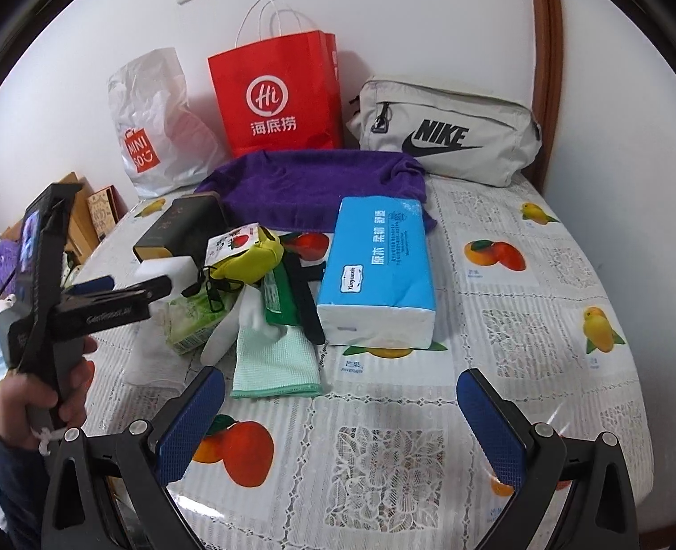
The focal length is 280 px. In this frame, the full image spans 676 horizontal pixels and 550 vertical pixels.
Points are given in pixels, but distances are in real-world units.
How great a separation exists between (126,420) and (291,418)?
0.568 feet

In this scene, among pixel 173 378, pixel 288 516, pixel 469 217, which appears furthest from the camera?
pixel 469 217

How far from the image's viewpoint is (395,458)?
156 mm

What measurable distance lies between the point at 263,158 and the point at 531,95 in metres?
0.656

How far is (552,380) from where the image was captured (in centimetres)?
17.5

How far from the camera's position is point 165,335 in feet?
0.708

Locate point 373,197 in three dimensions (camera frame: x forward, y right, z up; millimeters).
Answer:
(290, 39, 84)

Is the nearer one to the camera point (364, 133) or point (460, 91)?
point (460, 91)

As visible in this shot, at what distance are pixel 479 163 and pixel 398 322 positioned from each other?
376mm

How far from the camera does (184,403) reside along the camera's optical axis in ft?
0.246

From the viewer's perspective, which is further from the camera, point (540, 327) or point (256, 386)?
point (540, 327)

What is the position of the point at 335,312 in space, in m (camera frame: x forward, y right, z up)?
(0.199, -0.001, -0.027)

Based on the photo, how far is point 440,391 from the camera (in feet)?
0.620

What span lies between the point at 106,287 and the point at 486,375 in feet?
1.276

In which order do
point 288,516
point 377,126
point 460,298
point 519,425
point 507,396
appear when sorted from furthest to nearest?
1. point 377,126
2. point 460,298
3. point 507,396
4. point 288,516
5. point 519,425

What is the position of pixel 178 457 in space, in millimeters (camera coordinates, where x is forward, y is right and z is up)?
(61, -50, -56)

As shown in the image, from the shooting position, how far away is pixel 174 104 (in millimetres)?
394

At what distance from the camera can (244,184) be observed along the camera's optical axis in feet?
1.563

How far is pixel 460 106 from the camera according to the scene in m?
0.386

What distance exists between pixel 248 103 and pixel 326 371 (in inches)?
19.63

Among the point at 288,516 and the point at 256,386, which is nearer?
the point at 288,516

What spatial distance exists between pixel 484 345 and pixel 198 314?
0.257 meters

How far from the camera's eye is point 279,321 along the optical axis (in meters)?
0.218
